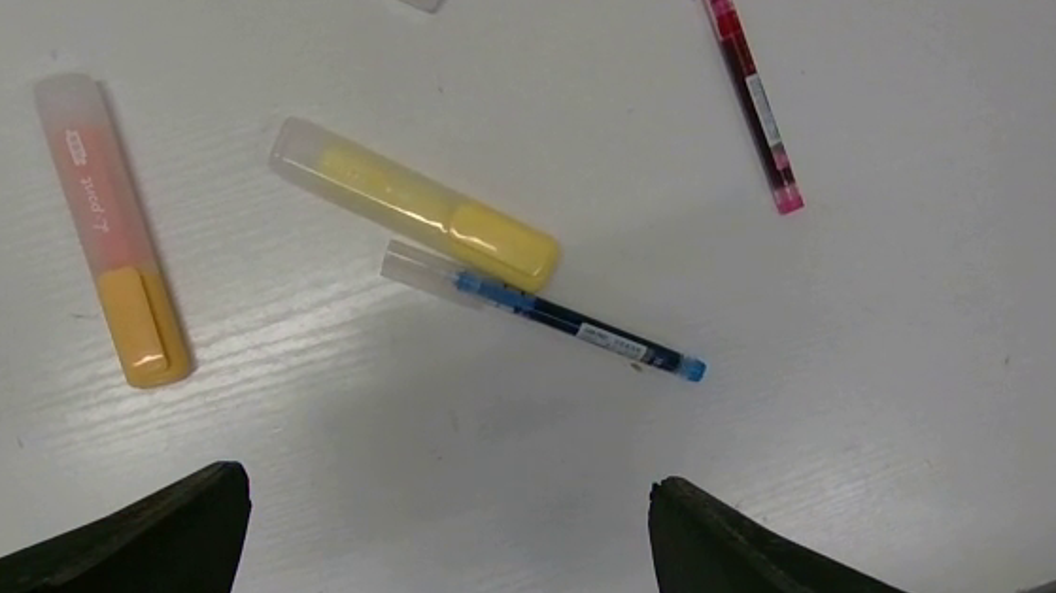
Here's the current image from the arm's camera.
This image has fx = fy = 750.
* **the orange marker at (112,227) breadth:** 2.4 cm.
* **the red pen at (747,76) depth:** 30.4 cm.
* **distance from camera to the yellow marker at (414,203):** 28.8 cm.
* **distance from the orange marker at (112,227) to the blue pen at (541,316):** 16.7 cm.
